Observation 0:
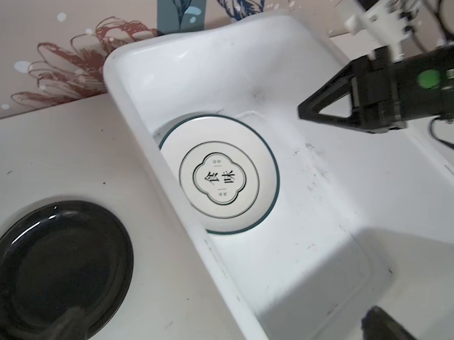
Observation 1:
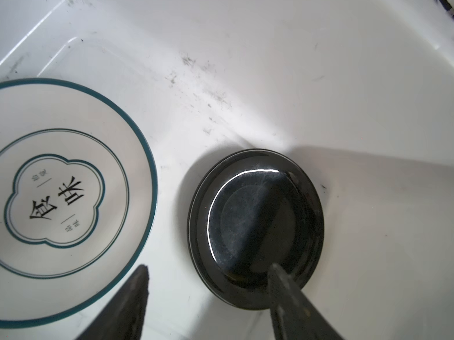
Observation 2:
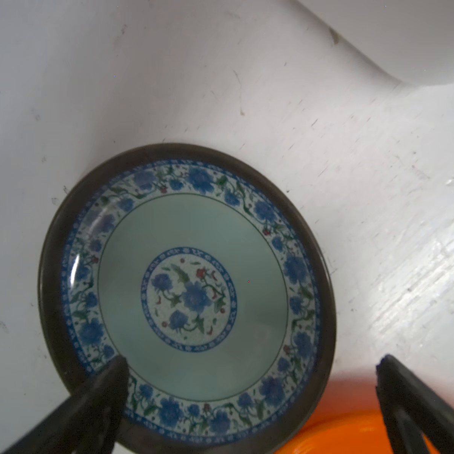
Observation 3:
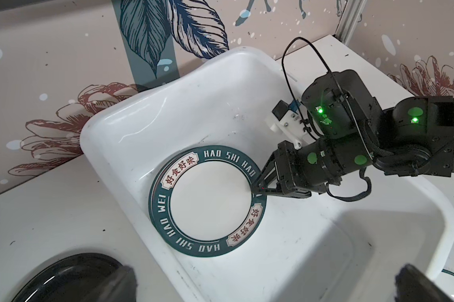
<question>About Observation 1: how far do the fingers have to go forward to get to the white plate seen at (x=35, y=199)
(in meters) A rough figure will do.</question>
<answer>about 0.08 m</answer>
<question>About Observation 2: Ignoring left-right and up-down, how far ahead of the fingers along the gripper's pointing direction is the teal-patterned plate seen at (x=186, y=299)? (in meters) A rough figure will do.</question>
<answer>about 0.04 m</answer>
